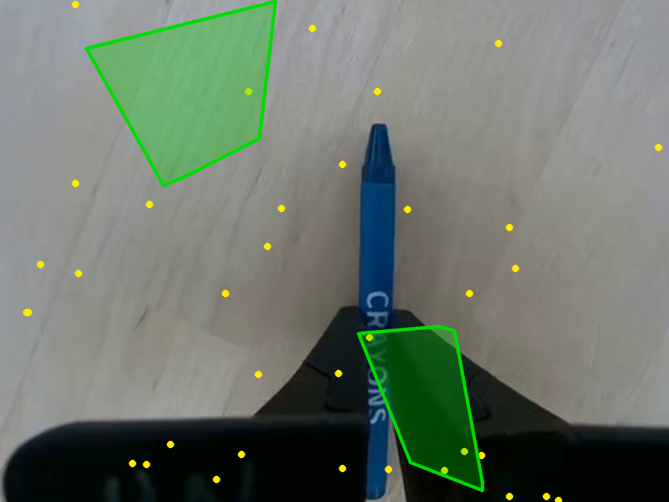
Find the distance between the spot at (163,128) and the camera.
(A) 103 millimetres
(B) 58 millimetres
A

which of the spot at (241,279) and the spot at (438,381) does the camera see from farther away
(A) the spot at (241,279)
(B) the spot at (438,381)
A

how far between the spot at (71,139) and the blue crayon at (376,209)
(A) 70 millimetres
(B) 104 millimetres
A

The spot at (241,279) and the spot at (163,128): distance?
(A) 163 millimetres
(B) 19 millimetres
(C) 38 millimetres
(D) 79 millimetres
C

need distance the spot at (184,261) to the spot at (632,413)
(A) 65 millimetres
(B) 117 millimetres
B

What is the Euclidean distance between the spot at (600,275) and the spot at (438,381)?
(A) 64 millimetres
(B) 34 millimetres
A

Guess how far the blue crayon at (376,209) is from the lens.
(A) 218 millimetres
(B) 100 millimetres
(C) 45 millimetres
B

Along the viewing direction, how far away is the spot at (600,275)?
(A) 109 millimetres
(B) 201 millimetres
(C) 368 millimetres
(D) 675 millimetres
A

